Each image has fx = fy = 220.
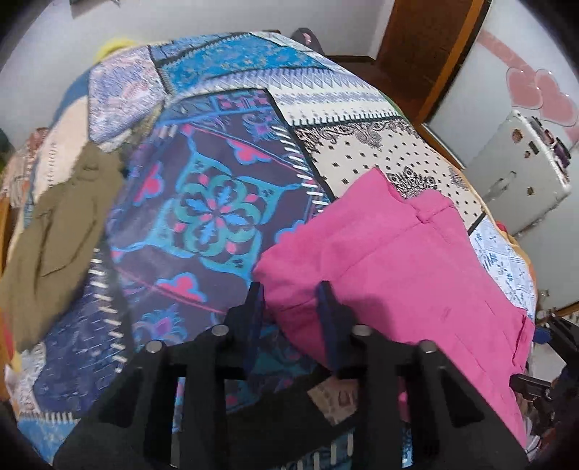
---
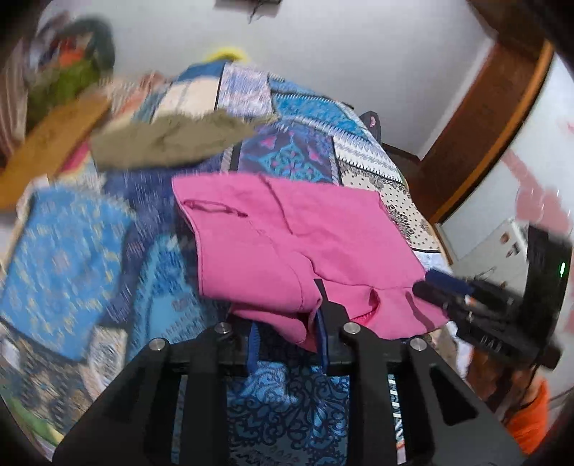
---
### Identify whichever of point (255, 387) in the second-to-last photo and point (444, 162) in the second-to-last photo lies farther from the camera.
point (444, 162) in the second-to-last photo

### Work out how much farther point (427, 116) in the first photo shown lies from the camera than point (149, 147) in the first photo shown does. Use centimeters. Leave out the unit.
84.3

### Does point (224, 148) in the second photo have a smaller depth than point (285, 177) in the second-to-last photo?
no

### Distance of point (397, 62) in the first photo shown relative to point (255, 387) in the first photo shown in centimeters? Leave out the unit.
231.4

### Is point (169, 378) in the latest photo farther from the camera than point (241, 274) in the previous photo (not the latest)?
no

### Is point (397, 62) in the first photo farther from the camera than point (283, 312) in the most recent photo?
yes

